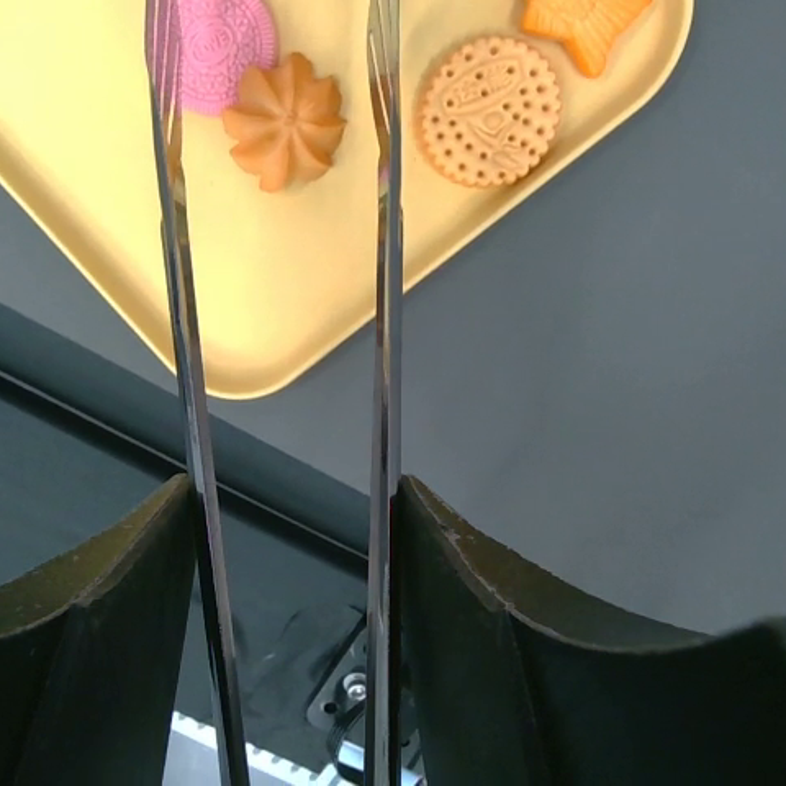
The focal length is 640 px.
Tell me how far the end effector's fingertips are from the round orange cookie at (492, 108). Report lengths in cm.
=> ~14.8 cm
If we only count the gripper's forward direction, how far is the orange swirl cookie at (285, 121) from the fingertips? Report lengths in cm.
=> ~13.2 cm
does the gripper's pointing line pass within 3 cm of the pink cookie at (231, 49)
Yes or no?
=> no
